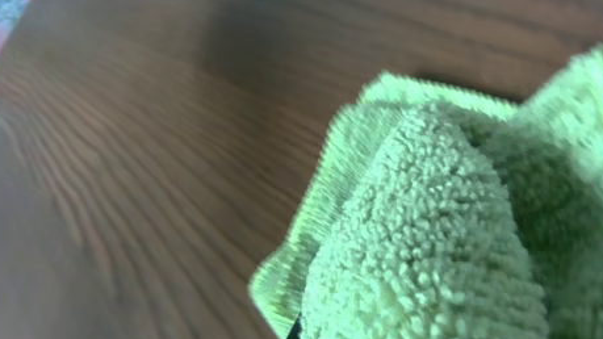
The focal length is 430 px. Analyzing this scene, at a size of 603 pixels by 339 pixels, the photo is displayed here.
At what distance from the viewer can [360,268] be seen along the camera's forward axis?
0.239 ft

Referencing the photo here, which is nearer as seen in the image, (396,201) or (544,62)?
(396,201)

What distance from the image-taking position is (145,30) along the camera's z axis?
0.35m

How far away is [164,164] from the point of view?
0.26 m

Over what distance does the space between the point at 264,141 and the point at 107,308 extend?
0.438 ft

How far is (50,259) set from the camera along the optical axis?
30.9 cm

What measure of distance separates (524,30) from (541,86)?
25mm

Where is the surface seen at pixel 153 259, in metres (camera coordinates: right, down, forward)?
(-0.080, 0.049, 0.239)

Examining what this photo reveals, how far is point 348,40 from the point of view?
20.7 centimetres

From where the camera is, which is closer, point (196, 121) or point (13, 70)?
point (196, 121)

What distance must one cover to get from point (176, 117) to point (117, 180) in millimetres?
62

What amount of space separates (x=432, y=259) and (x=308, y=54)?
0.558ft

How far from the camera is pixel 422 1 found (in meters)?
0.19

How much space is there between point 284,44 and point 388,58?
0.230 feet

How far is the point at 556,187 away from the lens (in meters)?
0.10

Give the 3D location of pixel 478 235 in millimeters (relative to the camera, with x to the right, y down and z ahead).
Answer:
(31, 12, 72)

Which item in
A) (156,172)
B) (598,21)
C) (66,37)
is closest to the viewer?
(598,21)

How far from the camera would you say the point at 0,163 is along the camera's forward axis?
17.20 inches

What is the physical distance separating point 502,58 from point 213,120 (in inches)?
6.23

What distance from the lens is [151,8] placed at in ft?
1.16

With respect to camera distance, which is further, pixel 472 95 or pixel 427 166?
pixel 472 95

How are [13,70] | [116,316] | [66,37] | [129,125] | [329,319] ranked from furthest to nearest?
[13,70], [66,37], [129,125], [116,316], [329,319]

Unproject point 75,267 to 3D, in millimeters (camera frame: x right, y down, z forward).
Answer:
(-145, 63, 285)
